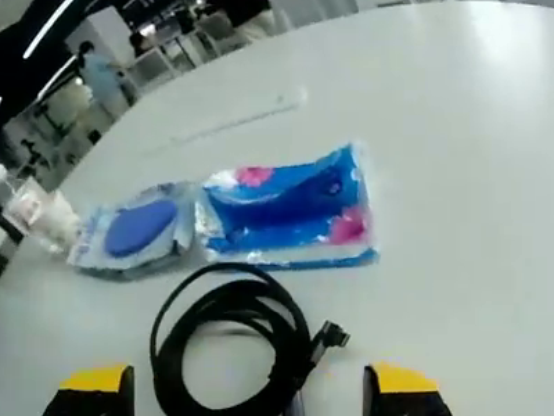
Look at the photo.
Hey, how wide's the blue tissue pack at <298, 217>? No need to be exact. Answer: Around 13 cm.
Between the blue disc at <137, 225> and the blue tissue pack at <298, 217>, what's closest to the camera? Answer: The blue tissue pack.
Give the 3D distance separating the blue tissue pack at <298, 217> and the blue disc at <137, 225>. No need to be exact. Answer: Around 19 cm.
